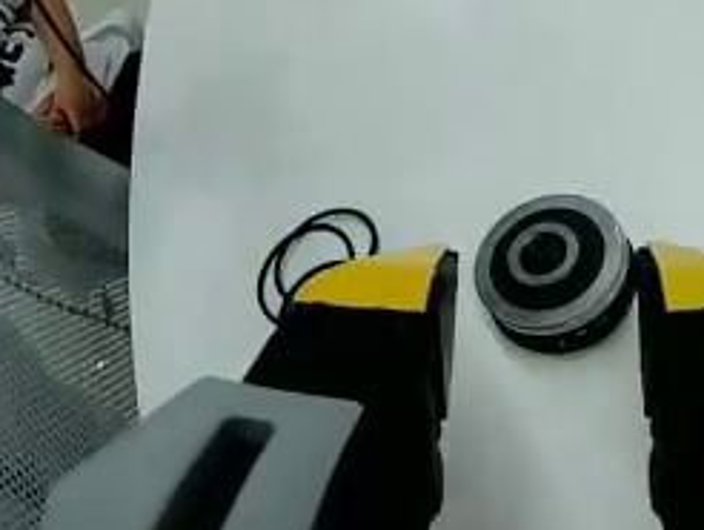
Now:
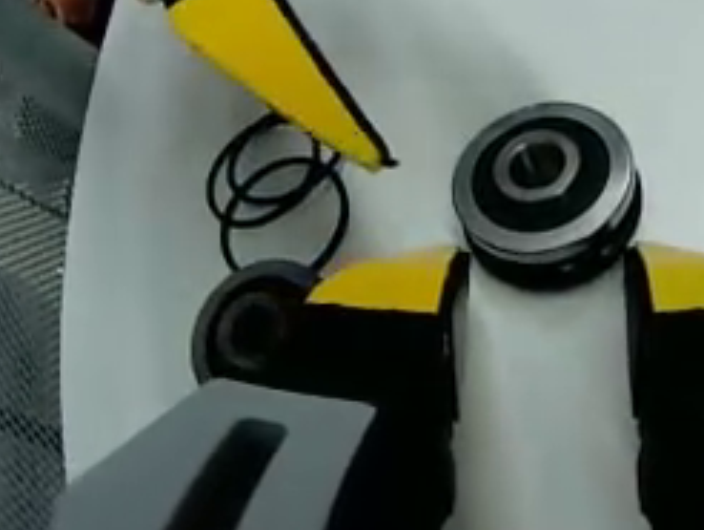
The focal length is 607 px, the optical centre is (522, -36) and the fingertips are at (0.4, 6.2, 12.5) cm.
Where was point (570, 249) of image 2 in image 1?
[577, 320]
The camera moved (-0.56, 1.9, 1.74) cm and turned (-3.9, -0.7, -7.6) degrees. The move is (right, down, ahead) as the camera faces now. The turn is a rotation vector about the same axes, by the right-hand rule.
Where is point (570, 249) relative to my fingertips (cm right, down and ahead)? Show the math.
In image 1: (577, 320)
Lens distortion: too large to triangulate
Depth by eye ~ 11.3 cm
Right of the camera ~ 1.0 cm
Down from the camera ~ 5.8 cm
Offset = (right, down, depth) - fingertips = (1.0, 5.8, 11.3) - (0.4, 6.2, 12.5) = (0.6, -0.4, -1.2) cm
Would closing now pinch that exact spot? yes
